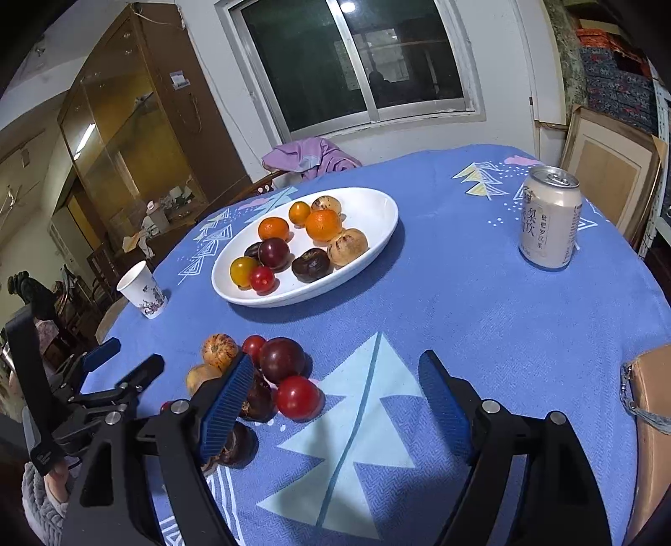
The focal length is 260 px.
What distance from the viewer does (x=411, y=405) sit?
0.16 meters

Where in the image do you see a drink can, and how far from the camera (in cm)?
(550, 219), 16.4 cm

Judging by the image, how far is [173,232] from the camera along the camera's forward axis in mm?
1098

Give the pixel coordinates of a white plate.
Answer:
[380, 240]

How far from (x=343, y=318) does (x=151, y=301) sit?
339 millimetres

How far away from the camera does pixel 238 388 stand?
0.10 m

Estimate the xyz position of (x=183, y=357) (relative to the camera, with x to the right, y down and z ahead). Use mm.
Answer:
(-190, 87, 270)

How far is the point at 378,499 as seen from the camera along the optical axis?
0.12 metres

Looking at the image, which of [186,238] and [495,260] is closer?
[495,260]

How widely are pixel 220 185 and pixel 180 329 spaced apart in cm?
114.7

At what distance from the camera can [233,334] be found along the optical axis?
10.65 inches

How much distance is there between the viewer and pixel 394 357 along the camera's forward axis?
19.4 centimetres

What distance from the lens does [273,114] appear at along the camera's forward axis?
125.4 cm

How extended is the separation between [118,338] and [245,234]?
32.3cm

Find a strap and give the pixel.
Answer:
[650, 420]

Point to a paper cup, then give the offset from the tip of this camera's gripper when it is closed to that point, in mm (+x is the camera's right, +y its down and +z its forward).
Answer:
(143, 290), offset (-319, -30, 207)

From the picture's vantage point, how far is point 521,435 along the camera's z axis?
0.06 meters

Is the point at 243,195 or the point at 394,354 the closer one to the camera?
the point at 394,354

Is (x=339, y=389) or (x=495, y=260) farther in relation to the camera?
(x=495, y=260)

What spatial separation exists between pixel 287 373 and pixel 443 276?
0.556 ft

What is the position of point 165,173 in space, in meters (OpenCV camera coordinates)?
(-1.100, -0.719, 1.265)
